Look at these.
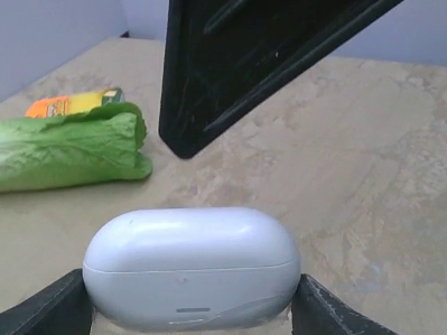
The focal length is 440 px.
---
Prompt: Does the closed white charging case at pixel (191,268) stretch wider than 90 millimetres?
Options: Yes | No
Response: No

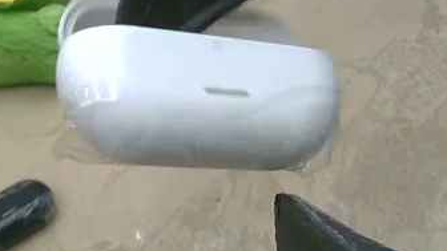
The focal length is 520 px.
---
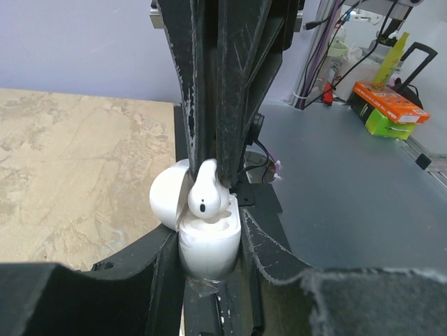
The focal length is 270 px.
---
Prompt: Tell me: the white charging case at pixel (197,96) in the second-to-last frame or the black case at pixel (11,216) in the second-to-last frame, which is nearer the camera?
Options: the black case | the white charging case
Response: the white charging case

